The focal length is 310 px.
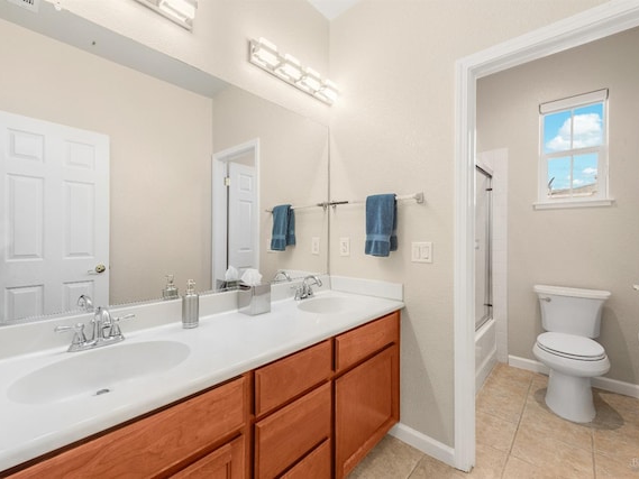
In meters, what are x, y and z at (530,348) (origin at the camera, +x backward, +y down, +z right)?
(-2.64, 0.92, 1.78)

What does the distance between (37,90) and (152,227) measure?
0.58 m

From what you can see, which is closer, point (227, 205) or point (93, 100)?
point (93, 100)

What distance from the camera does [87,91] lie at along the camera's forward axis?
44.0 inches

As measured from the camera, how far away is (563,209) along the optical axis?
2509 millimetres

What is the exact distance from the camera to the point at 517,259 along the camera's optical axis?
271 centimetres

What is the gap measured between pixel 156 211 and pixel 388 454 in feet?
5.60

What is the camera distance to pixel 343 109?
2.07m

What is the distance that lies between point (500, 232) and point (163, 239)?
271 cm

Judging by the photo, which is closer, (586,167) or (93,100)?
(93,100)

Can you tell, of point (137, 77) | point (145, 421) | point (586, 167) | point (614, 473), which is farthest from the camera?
point (586, 167)

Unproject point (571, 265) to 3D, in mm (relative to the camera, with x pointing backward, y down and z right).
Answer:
(-2474, 205, 1983)

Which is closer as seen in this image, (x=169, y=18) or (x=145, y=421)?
(x=145, y=421)

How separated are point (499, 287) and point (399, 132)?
73.2 inches

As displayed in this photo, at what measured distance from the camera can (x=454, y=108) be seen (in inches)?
61.9

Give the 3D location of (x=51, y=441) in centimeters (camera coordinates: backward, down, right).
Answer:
(-57, 38, -51)

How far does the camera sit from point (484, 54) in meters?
1.49

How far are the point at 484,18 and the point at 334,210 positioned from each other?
1269 mm

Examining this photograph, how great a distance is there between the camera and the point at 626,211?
2265 mm

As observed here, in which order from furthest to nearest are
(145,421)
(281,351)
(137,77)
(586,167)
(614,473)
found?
1. (586,167)
2. (614,473)
3. (137,77)
4. (281,351)
5. (145,421)

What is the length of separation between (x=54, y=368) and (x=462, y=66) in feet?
6.73

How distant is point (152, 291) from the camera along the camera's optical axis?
4.19 feet

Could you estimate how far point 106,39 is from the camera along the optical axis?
1166 millimetres
